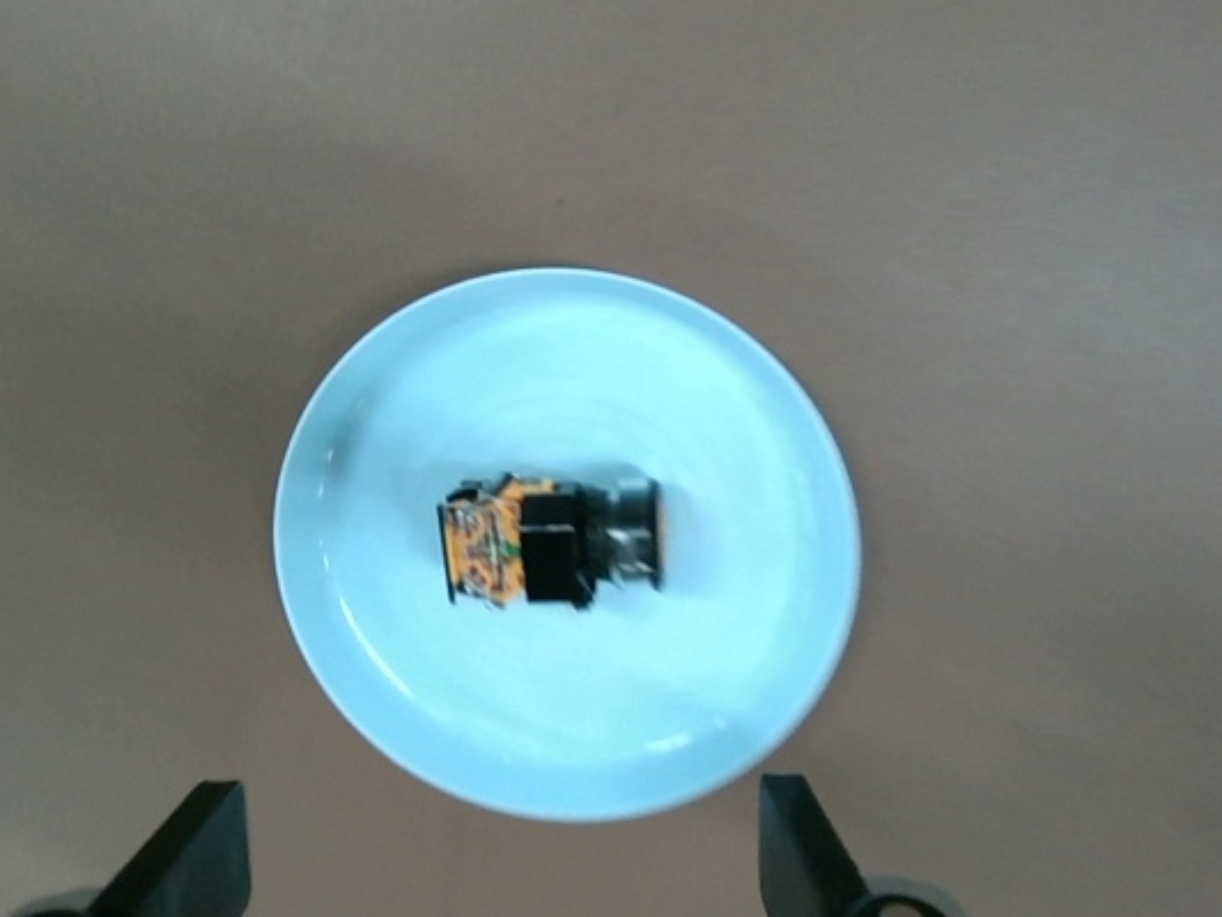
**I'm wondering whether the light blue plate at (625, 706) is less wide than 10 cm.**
nope

